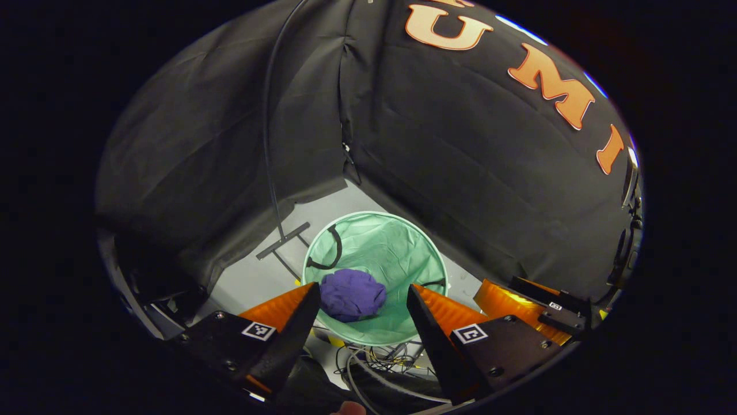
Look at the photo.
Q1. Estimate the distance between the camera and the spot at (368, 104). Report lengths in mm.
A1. 710

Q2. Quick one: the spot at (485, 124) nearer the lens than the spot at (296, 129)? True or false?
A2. true

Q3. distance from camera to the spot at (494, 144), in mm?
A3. 510

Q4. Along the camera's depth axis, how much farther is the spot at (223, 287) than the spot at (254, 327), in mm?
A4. 596

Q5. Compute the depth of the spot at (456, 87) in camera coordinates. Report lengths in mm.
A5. 439

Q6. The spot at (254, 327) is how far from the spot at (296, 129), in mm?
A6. 808

